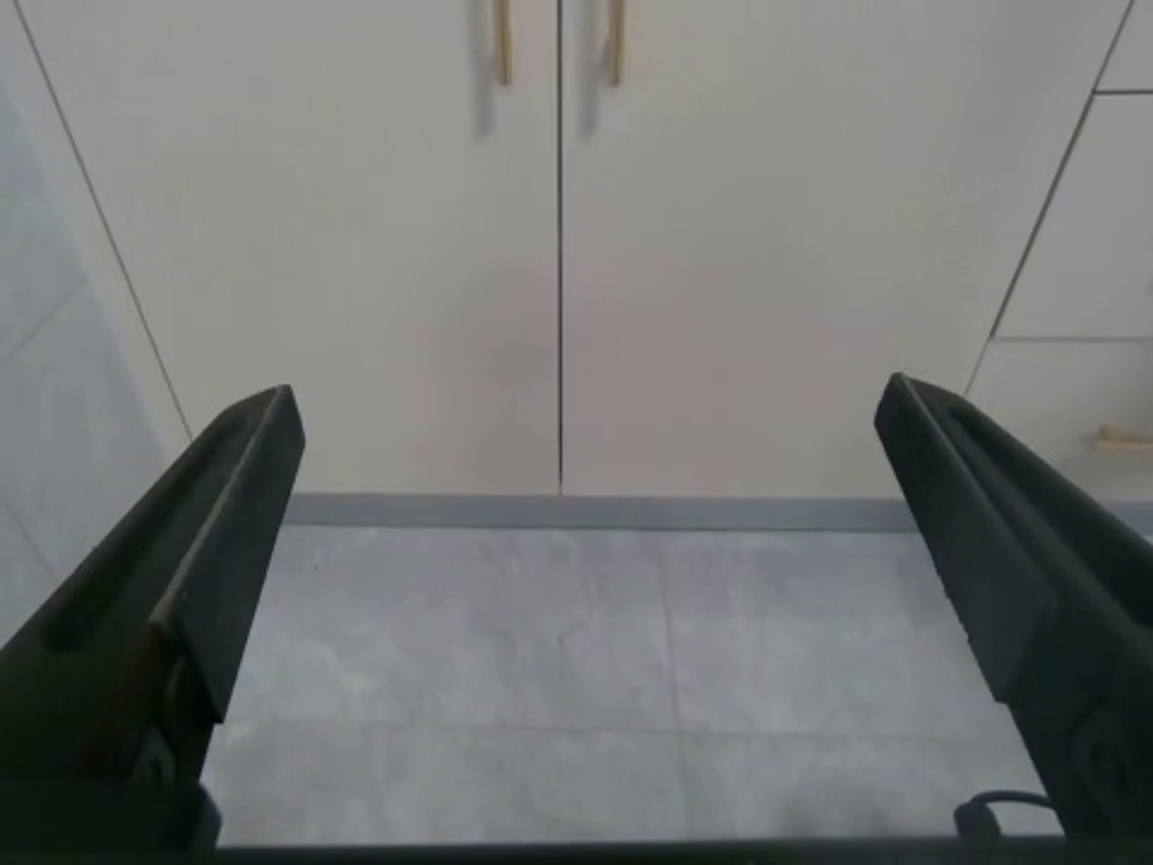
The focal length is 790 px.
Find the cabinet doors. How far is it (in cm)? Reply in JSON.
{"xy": [777, 217], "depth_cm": 68.4}
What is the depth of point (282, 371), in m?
0.812
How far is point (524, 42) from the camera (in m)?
0.595
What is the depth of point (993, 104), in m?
0.614
